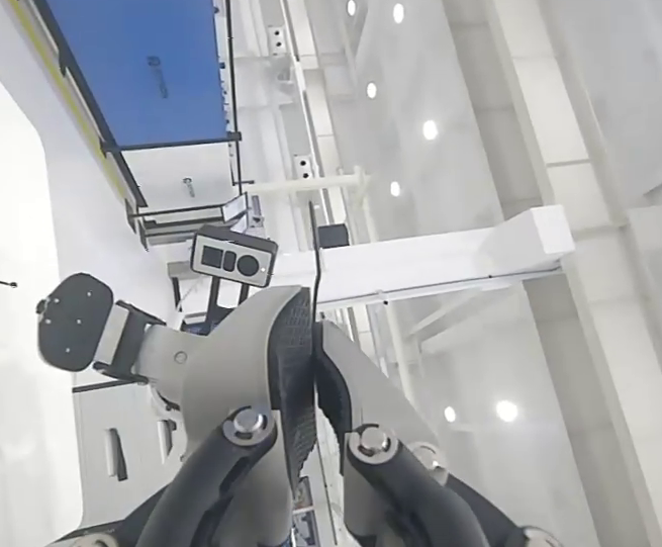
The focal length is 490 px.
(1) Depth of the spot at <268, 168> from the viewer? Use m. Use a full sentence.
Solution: The spot at <268, 168> sits 5.04 meters from the camera.
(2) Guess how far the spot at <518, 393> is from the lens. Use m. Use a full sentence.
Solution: Along the camera's viewing axis, the spot at <518, 393> is 3.85 meters out.
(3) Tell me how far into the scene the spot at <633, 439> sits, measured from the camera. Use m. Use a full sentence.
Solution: Seen from the camera, the spot at <633, 439> lies at a depth of 2.69 meters.
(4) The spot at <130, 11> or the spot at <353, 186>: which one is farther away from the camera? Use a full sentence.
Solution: Of the spot at <130, 11> and the spot at <353, 186>, the one with the larger depth is the spot at <353, 186>.
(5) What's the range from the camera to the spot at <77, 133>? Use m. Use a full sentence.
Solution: The range from the camera to the spot at <77, 133> is 2.92 meters.
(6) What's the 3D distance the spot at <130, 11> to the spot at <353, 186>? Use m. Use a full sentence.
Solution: The spot at <353, 186> lies at a distance from the spot at <130, 11> of about 3.18 meters.
